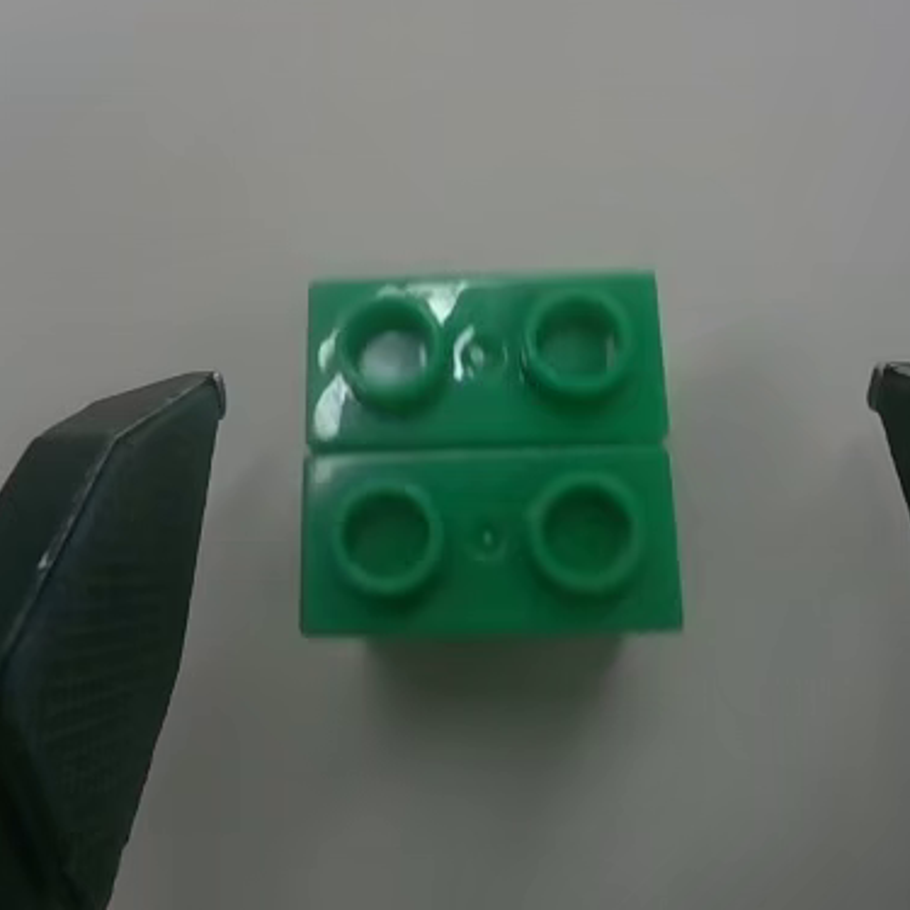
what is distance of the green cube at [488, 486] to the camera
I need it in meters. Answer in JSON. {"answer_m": 0.090}
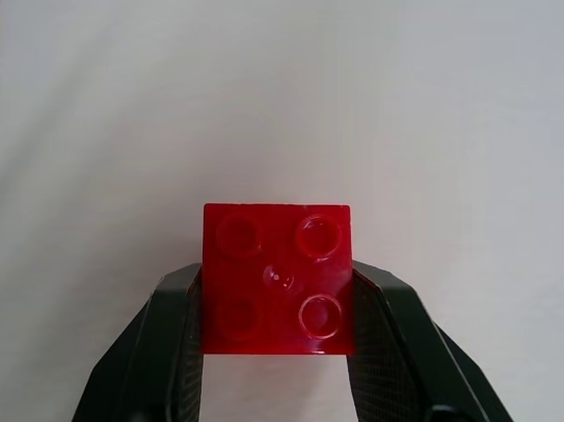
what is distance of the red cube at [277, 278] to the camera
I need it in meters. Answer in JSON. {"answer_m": 0.084}
